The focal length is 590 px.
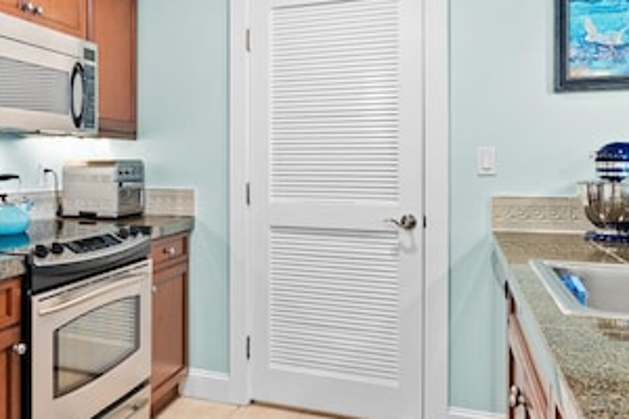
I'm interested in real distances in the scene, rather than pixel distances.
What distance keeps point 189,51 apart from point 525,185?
1659 mm

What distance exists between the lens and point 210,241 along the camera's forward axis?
293 centimetres

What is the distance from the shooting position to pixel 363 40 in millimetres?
2686

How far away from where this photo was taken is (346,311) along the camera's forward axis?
2818mm

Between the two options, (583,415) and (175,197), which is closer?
(583,415)

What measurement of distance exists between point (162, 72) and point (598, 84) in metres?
1.94

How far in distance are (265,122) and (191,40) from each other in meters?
0.58

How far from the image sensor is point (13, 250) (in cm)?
176

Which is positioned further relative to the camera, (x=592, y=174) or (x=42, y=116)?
(x=592, y=174)

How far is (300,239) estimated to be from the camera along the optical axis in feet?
9.33

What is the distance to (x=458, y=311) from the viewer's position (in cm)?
270

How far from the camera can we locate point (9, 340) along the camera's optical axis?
66.1 inches

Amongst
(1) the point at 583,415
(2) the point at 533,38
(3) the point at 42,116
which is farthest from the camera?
(2) the point at 533,38

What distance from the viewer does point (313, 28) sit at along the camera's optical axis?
2735 mm

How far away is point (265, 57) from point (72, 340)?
1.56 m

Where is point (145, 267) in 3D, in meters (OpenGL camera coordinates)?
(-0.71, -0.24, -2.41)

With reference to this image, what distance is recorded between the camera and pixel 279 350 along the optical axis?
2.90 metres

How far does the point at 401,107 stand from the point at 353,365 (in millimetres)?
1181

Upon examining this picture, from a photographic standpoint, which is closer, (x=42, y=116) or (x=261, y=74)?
(x=42, y=116)

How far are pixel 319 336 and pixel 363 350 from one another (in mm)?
207

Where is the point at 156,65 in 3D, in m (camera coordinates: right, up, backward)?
(-0.83, 0.75, -2.94)

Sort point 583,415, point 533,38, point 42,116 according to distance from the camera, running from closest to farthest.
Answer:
point 583,415 → point 42,116 → point 533,38

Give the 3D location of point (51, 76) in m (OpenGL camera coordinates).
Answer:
(-1.07, 0.54, -2.22)
